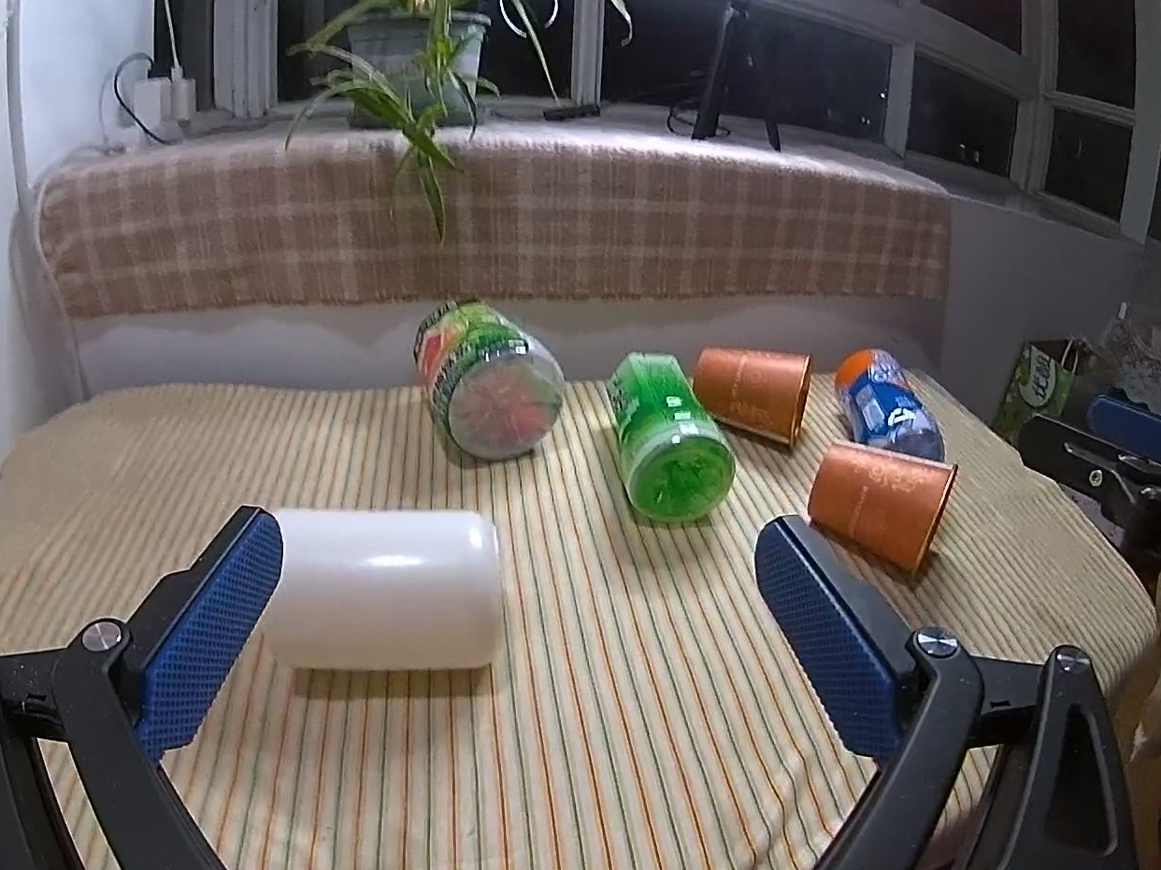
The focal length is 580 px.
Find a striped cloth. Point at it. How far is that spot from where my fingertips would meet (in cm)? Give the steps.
Where the fingertips would meet: at (511, 505), depth: about 13.1 cm
Striped cloth: at (596, 211), depth: about 45.3 cm
Ahead = object depth - fingertip depth = 45.3 - 13.1 = 32.2 cm
Right of the fingertips: about 6.9 cm
Down from the fingertips: about -15.1 cm
Distance = sqrt(ahead^2 + right^2 + down^2) = sqrt(32.2^2 + 6.9^2 + (-15.1)^2) = 36.2 cm
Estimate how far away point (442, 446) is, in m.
0.39
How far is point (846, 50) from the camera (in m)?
1.14
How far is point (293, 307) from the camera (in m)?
0.46
